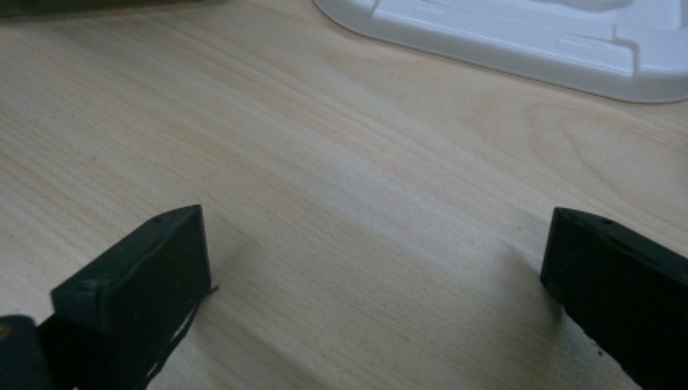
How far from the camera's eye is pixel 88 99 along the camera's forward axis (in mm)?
127

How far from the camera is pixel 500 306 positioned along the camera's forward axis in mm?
94

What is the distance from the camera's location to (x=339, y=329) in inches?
3.61

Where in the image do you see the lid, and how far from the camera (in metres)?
[520,49], 0.126 metres

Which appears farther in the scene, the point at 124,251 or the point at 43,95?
the point at 43,95

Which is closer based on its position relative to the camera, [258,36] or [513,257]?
[513,257]

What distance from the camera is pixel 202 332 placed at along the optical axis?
0.09 meters

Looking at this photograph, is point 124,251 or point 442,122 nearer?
point 124,251

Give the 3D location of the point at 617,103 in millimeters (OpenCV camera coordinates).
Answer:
(98, -33, 126)

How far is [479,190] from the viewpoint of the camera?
0.361ft

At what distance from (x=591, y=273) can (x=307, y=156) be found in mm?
81

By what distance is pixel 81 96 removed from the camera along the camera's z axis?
0.13 meters

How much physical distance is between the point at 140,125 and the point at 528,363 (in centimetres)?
13.8

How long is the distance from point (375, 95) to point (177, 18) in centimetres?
9.1

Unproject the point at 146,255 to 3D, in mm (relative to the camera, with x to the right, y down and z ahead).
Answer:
(-34, 11, 61)

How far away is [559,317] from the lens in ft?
0.30

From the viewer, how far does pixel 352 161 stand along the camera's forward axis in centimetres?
11.5

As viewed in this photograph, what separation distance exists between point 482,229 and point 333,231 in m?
0.04
